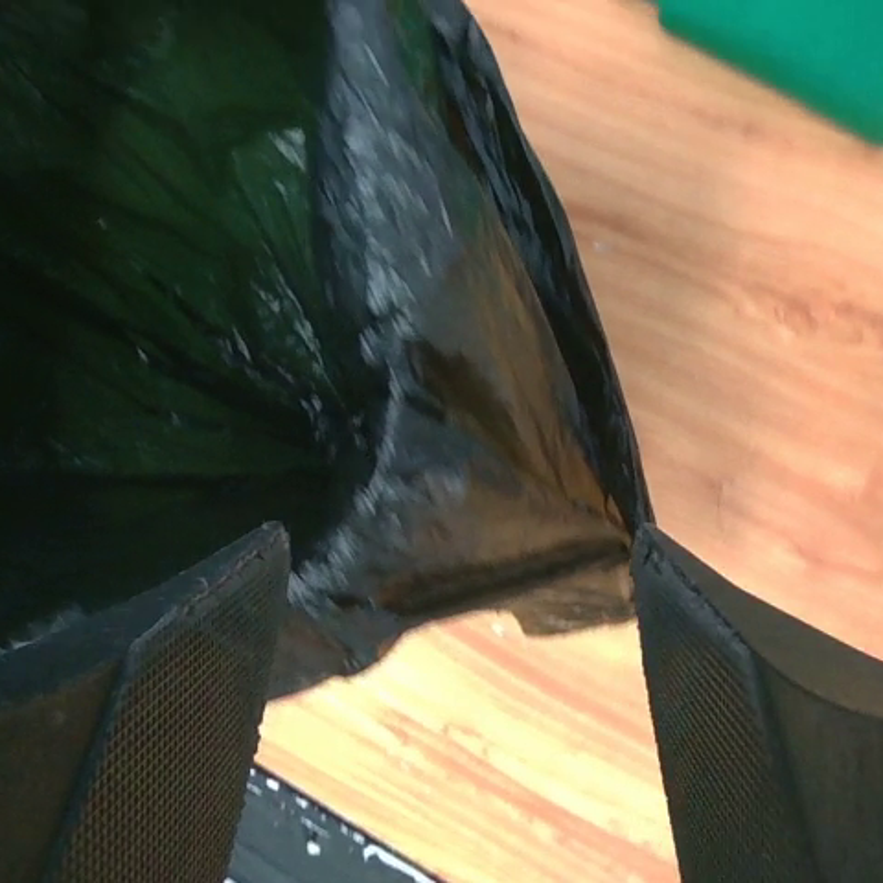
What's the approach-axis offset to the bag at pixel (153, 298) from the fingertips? 20.7 cm forward.
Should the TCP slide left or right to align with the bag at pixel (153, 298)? Hmm, left.
